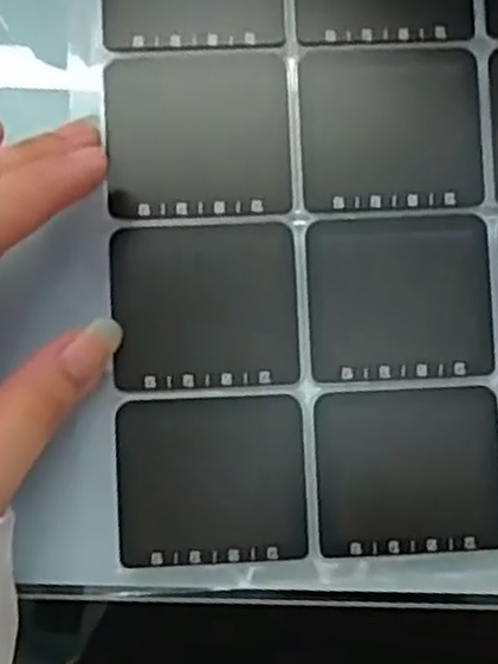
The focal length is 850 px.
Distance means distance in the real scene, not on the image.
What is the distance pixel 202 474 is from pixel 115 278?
0.07m

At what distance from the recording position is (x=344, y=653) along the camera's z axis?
0.46 m

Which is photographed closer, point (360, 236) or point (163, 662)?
point (360, 236)

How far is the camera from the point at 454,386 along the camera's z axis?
25.3 cm

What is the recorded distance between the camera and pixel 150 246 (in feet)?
0.89

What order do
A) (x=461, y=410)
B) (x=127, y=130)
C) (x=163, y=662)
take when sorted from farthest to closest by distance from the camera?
(x=163, y=662) → (x=127, y=130) → (x=461, y=410)

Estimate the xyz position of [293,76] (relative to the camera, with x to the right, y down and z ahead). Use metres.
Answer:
(0.015, -0.077, 0.279)

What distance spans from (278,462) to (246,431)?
13mm

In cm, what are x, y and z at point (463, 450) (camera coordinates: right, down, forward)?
(6.5, 3.6, 24.9)

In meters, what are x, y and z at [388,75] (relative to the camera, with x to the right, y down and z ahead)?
(0.044, -0.078, 0.276)

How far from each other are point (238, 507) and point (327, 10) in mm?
156

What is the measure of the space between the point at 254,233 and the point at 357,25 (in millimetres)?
73

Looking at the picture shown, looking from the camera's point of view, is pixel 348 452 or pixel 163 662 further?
pixel 163 662

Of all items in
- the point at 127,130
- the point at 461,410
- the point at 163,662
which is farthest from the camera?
the point at 163,662

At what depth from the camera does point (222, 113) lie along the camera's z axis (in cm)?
28.0

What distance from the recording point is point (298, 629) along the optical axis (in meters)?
0.46

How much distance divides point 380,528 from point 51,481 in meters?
0.10

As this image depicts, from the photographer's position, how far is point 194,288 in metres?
0.27

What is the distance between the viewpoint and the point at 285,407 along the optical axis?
0.839ft

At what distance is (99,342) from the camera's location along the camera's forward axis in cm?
25.7

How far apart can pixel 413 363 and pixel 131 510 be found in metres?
0.10

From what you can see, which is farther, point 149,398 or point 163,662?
point 163,662

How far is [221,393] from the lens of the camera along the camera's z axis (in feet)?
0.85
